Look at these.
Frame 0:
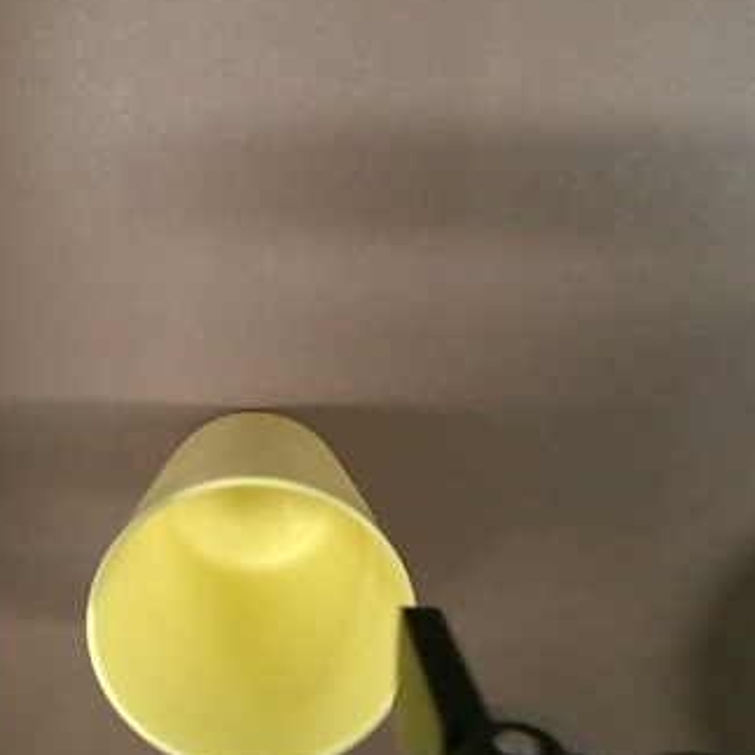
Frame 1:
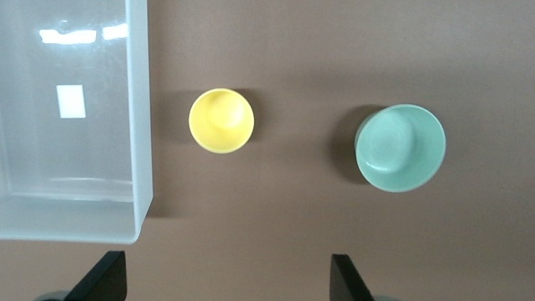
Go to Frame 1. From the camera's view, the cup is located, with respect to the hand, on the right.
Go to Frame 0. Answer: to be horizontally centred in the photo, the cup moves right.
